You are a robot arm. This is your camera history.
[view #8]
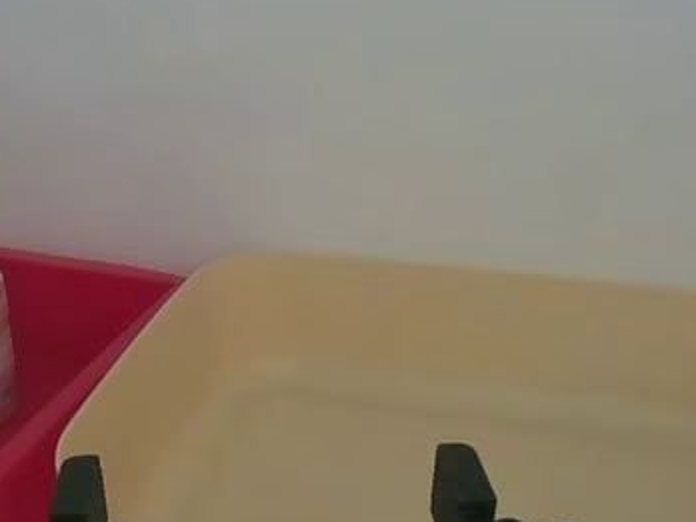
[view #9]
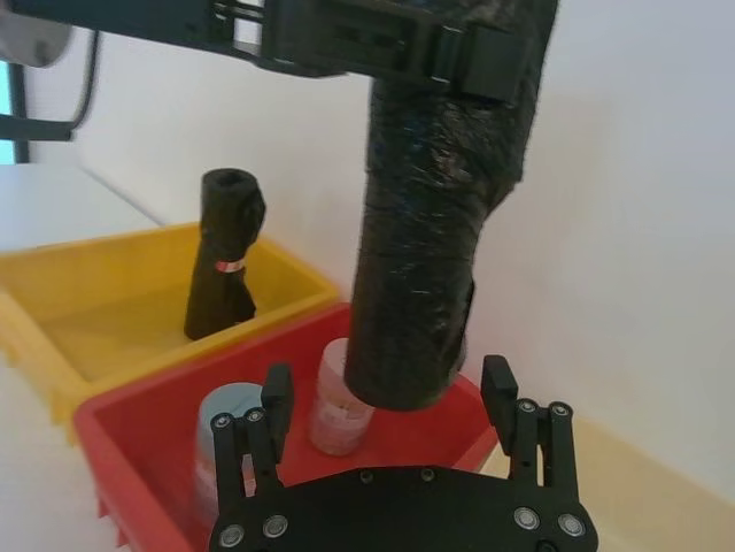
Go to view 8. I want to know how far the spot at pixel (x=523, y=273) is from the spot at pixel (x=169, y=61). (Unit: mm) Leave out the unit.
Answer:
225
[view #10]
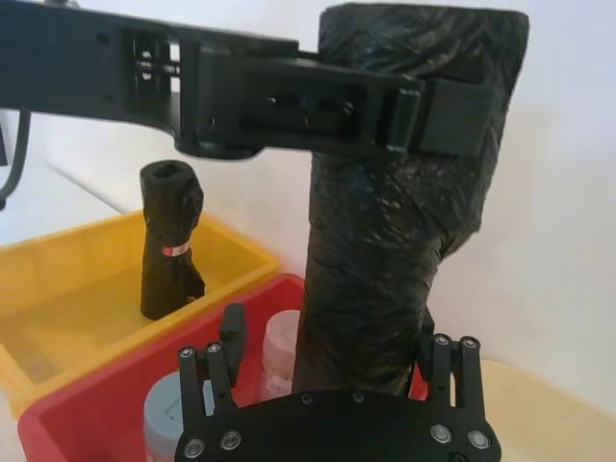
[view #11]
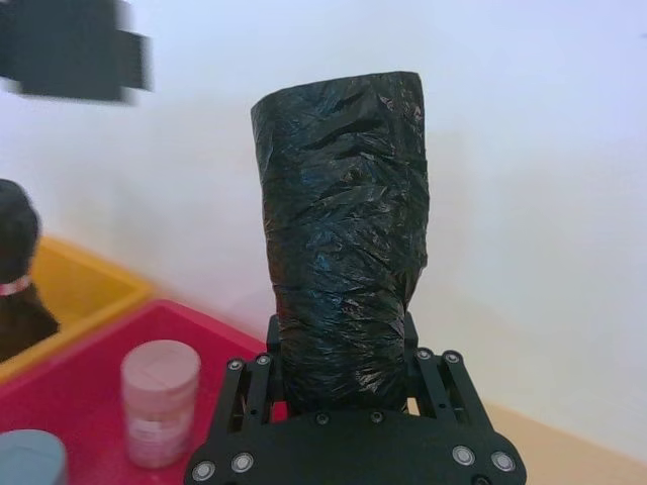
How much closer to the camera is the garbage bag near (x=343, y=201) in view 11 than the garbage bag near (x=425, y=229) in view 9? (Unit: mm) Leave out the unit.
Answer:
35
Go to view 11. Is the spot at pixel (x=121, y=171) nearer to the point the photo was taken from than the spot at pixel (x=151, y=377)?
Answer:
no
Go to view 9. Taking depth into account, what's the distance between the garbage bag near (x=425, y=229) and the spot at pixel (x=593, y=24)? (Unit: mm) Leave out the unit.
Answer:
232
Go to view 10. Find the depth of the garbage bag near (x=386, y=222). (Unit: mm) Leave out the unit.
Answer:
104
